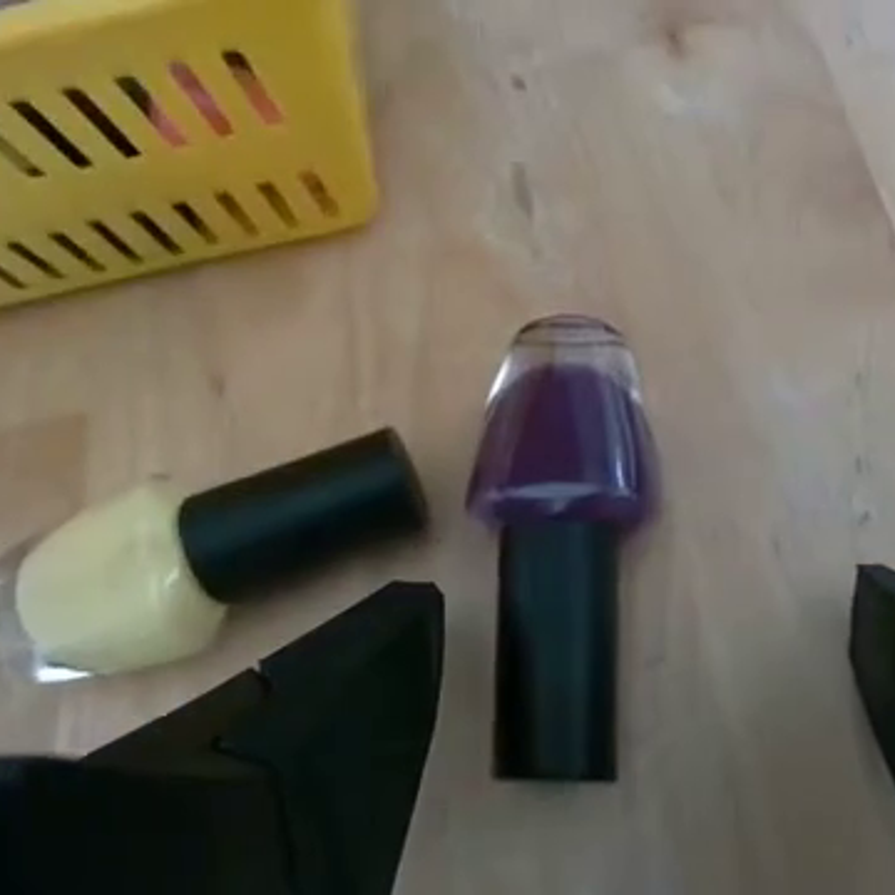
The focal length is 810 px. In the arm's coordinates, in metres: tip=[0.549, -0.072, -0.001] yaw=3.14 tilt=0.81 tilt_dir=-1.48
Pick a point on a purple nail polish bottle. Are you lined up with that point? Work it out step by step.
Purple nail polish bottle: at (563, 538)
Going straight down, the gripper lands at: (645, 595)
Error right in the image ≈ -0.010 m
Error up in the image ≈ 0.003 m
Image right, in the arm's axes = (cos(yaw), sin(yaw)) = (cos(3.14), sin(3.14)) = (-1.000, 0.002)
Image up, in the arm's axes = (-sin(yaw), cos(yaw)) = (-0.002, -1.000)
Move = error right · image right + error up · image up = -0.010 · (-1.000, 0.002) + 0.003 · (-0.002, -1.000) = (0.010, -0.003) m
New position = tip + move = (0.549, -0.072) + (0.010, -0.003) = (0.559, -0.075) m
Distance to move = √(0.010² + (-0.003)²) = 0.010 m
Lined up (within 0.02 m)? 0.010 < 0.02, so yes
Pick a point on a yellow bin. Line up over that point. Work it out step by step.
Yellow bin: at (43, 125)
Going straight down, the gripper lands at: (645, 595)
Error right in the image ≈ -0.076 m
Error up in the image ≈ 0.054 m
Image right, in the arm's axes = (cos(yaw), sin(yaw)) = (cos(3.14), sin(3.14)) = (-1.000, 0.002)
Image up, in the arm's axes = (-sin(yaw), cos(yaw)) = (-0.002, -1.000)
Move = error right · image right + error up · image up = -0.076 · (-1.000, 0.002) + 0.054 · (-0.002, -1.000) = (0.076, -0.054) m
New position = tip + move = (0.549, -0.072) + (0.076, -0.054) = (0.625, -0.126) m
Distance to move = √(0.076² + (-0.054)²) = 0.093 m
Lined up already (within 0.02 m)? 0.093 ≥ 0.02, so no
